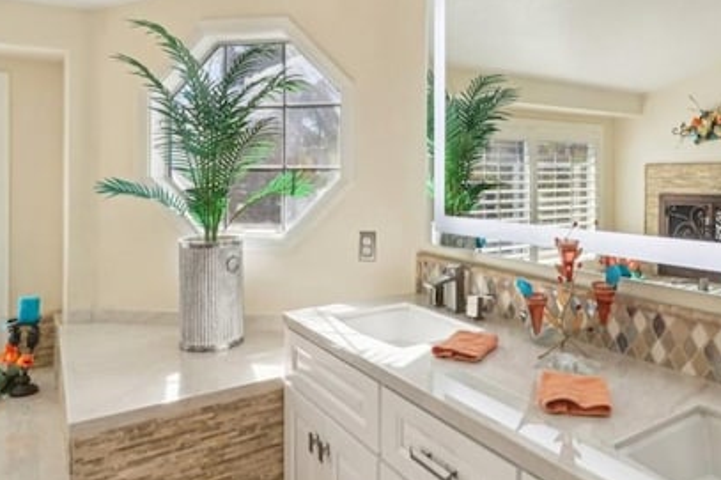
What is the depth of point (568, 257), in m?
1.471
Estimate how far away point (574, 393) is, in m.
1.081
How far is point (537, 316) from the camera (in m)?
1.524
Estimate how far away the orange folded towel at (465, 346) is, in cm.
143.0
